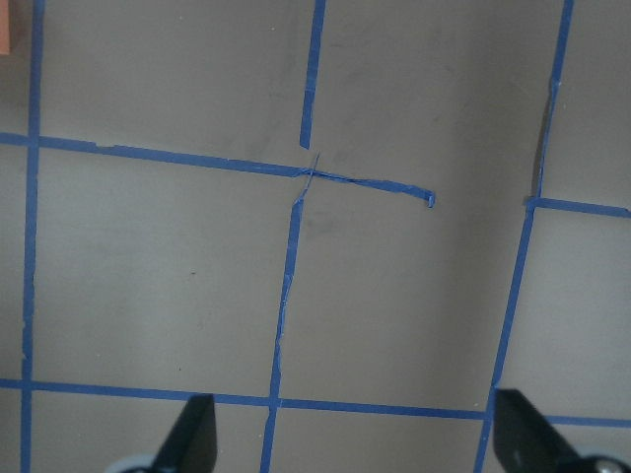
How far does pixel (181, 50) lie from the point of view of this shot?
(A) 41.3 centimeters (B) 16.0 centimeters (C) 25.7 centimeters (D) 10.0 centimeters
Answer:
(A) 41.3 centimeters
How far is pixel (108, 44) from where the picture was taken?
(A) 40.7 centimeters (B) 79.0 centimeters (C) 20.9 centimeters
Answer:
(A) 40.7 centimeters
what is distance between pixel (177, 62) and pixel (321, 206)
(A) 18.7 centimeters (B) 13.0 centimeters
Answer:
(A) 18.7 centimeters
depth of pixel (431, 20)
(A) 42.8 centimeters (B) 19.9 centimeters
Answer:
(A) 42.8 centimeters
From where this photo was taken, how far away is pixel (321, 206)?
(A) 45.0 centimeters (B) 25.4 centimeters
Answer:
(A) 45.0 centimeters
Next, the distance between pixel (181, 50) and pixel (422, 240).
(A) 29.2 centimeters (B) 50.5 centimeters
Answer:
(A) 29.2 centimeters
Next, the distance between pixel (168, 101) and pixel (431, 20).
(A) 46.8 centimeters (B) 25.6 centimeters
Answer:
(B) 25.6 centimeters
